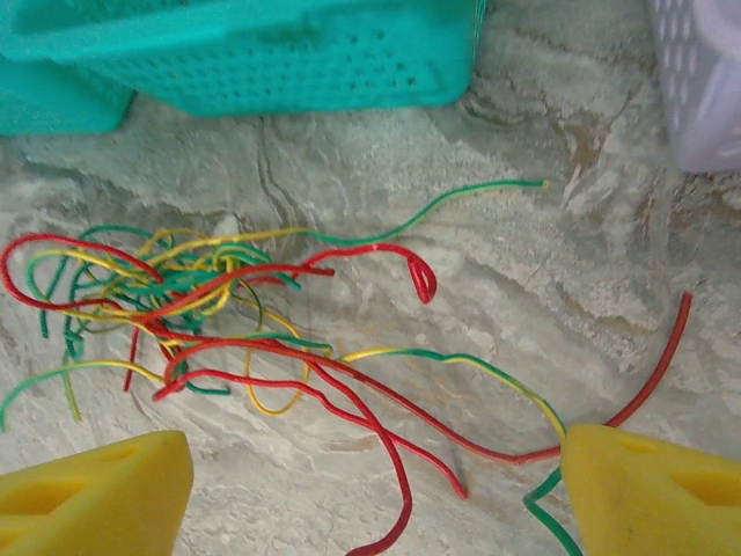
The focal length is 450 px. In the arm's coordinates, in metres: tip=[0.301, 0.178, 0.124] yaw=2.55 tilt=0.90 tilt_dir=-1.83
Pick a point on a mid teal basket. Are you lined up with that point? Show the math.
Mid teal basket: at (210, 57)
Spot straight below the gripper: (471, 456)
Error right in the picture: about -0.093 m
Error up in the picture: about 0.180 m
Picture right, in the arm's axes = (cos(yaw), sin(yaw)) = (cos(2.55), sin(2.55)) = (-0.830, 0.558)
Picture up, in the arm's axes = (-sin(yaw), cos(yaw)) = (-0.558, -0.830)
Move = error right * picture right + error up * picture up = -0.093 * (-0.830, 0.558) + 0.180 * (-0.558, -0.830) = (-0.023, -0.201) m
New position = tip + move = (0.301, 0.178) + (-0.023, -0.201) = (0.278, -0.023) m
Length of the move = sqrt((-0.023)^2 + (-0.201)^2) = 0.202 m
Lined up (within 0.02 m)? 0.202 >= 0.02, so no
